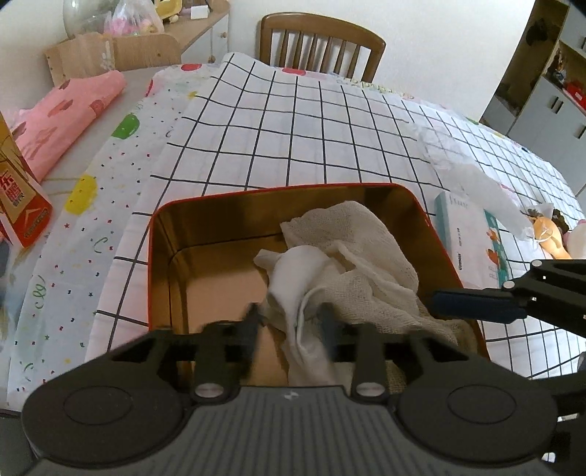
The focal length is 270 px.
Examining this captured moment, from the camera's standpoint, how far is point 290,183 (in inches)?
10.38

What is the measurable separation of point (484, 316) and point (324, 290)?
99 mm

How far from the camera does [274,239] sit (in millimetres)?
213

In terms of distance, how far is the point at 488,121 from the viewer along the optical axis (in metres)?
2.17

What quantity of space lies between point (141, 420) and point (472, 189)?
369 millimetres

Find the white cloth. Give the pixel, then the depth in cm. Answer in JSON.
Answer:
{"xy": [300, 278], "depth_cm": 15.6}

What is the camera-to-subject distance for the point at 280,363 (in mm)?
165

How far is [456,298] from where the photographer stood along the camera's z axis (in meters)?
0.14

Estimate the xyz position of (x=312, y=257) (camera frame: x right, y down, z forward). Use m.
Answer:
(0.014, 0.008, 0.167)

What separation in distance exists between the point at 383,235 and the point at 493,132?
546 mm

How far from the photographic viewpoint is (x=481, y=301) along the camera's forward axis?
12.6 cm

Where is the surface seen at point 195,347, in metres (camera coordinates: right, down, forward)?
(-0.032, 0.035, 0.085)

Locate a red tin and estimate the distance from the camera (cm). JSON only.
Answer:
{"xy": [220, 256], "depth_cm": 20.2}

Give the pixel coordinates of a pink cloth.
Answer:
(70, 110)

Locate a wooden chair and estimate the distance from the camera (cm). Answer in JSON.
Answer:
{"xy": [318, 25], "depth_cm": 74.5}

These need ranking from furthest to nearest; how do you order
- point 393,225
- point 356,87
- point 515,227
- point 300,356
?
1. point 356,87
2. point 515,227
3. point 393,225
4. point 300,356

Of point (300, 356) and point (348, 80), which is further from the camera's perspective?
point (348, 80)

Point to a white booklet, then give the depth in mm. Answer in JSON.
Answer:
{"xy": [473, 234], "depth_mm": 233}

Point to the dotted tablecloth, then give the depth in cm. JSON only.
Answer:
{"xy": [92, 227], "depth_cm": 20.6}

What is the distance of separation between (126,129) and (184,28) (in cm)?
47.7

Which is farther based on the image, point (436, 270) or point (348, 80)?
point (348, 80)

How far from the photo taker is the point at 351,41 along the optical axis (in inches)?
30.07

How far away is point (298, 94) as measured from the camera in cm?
36.4
